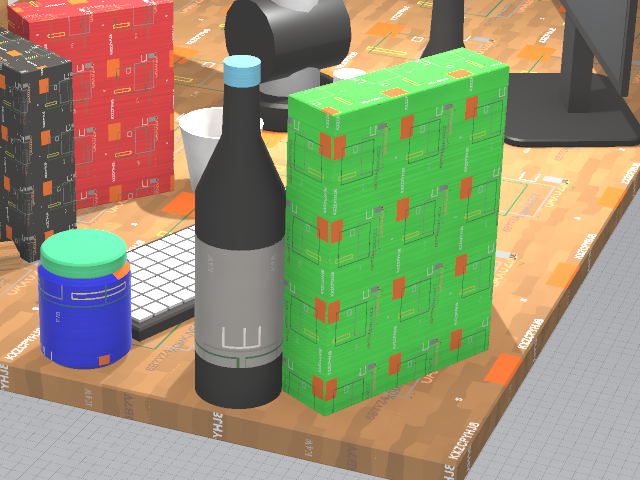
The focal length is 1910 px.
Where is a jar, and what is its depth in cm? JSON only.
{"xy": [84, 299], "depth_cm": 164.8}
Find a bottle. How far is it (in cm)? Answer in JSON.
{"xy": [239, 254], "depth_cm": 156.7}
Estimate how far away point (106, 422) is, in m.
3.204
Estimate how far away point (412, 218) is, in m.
1.607
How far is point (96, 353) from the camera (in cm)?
167.3
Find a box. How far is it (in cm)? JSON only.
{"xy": [391, 225], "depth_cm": 159.3}
